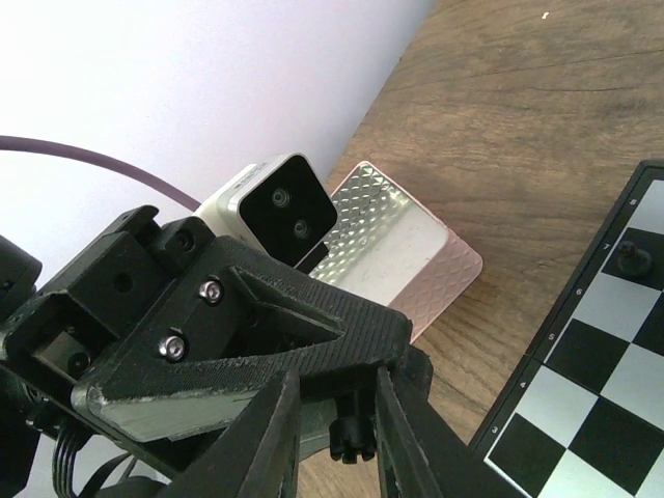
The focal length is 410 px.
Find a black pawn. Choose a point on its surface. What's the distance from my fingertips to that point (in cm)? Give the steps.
Where the fingertips would meet: pixel (336, 395), depth ~ 9.5 cm
Black pawn: pixel (635, 261), depth ~ 22.3 cm
Forward = object depth - fingertip depth = 22.3 - 9.5 = 12.8 cm
Right of the fingertips ~ 16.9 cm
Down from the fingertips ~ -2.7 cm
Distance = sqrt(forward**2 + right**2 + down**2) = sqrt(12.8**2 + 16.9**2 + (-2.7)**2) = 21.4 cm
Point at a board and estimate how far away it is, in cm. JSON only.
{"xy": [573, 427], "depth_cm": 21.2}
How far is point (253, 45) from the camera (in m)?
0.544
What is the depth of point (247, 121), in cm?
56.5
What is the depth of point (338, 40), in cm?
60.2
